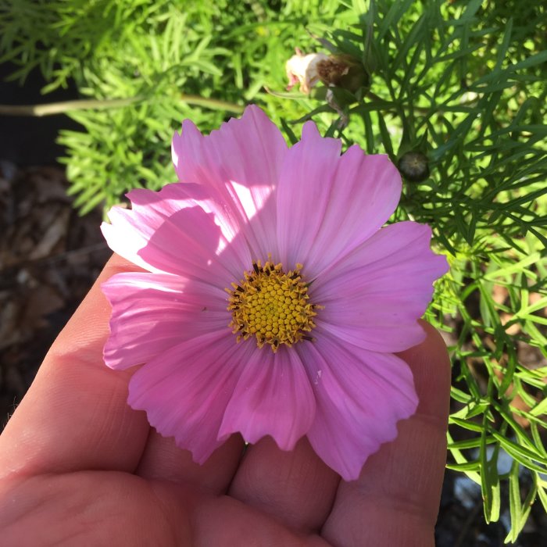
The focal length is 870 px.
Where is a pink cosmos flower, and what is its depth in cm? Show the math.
Pixel: (270, 294)
Opposite edges: (214, 131), (345, 478)
Apparent size = sqrt((345 - 214)^2 + (478 - 131)^2) = 371 px
Actual size ≈ 6.9 cm
Depth = focal length * actual size / apparent size = 870 * 6.9 / 371 = 16.2 cm
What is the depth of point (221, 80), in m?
0.244
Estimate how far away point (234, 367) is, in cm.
17.2
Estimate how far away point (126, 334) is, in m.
0.160
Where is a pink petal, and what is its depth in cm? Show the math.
Pixel: (330, 200)
Opposite edges: (291, 266), (360, 150)
Apparent size = sqrt((360 - 291)^2 + (266 - 150)^2) = 135 px
Actual size ≈ 2.4 cm
Depth = focal length * actual size / apparent size = 870 * 2.4 / 135 = 15.5 cm
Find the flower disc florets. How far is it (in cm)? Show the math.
Pixel: (271, 305)
Opposite edges: (232, 283), (312, 338)
Apparent size = sqrt((312 - 232)^2 + (338 - 283)^2) = 97 px
Actual size ≈ 1.9 cm
Depth = focal length * actual size / apparent size = 870 * 1.9 / 97 = 17.0 cm
